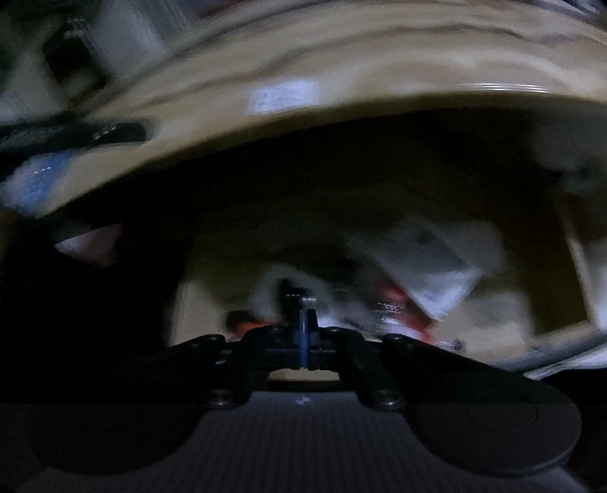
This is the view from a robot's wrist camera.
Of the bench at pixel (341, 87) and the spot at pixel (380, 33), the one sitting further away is the spot at pixel (380, 33).
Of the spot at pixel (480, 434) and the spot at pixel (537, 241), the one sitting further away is the spot at pixel (537, 241).
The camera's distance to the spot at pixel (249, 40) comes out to 0.28m.
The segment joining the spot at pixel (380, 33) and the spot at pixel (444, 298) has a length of 0.28m.
